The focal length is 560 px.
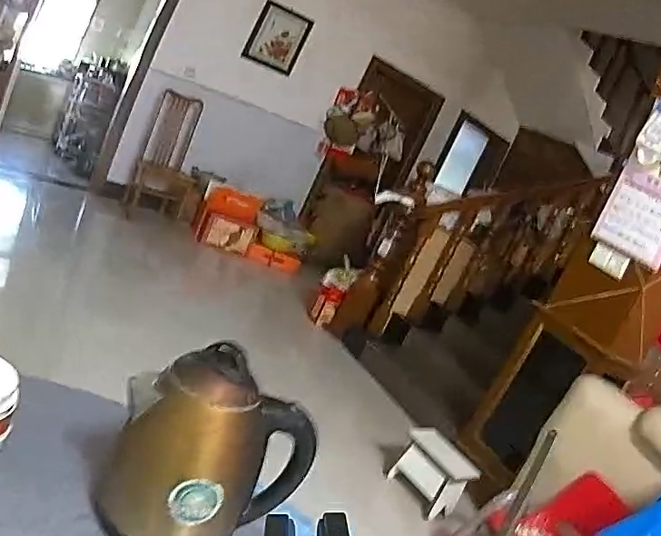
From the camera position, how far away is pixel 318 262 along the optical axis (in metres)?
4.881

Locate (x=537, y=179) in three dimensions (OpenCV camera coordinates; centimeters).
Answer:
(217.4, -101.4, 562.1)

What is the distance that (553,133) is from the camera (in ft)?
18.377

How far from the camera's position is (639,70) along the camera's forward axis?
15.231 ft

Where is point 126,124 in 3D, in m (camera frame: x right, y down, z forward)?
(-1.615, -1.229, 4.252)

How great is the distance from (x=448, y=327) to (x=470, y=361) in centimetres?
35.7

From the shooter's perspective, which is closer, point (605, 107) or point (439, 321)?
point (439, 321)

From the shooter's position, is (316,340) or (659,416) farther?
(316,340)

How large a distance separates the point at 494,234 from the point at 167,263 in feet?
6.888

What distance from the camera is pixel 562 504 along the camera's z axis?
63.49 inches

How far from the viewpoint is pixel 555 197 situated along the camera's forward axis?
3.695 meters

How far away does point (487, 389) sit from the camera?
9.052 feet

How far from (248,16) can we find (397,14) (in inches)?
55.37

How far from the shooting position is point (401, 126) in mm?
5371

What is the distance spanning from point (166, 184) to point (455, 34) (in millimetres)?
3150

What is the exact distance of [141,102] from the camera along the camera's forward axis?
423.8 centimetres

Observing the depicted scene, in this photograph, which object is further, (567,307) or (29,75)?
(29,75)

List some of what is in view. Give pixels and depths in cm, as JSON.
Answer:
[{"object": "brass-coloured kettle", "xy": [198, 462], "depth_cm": 47.6}]
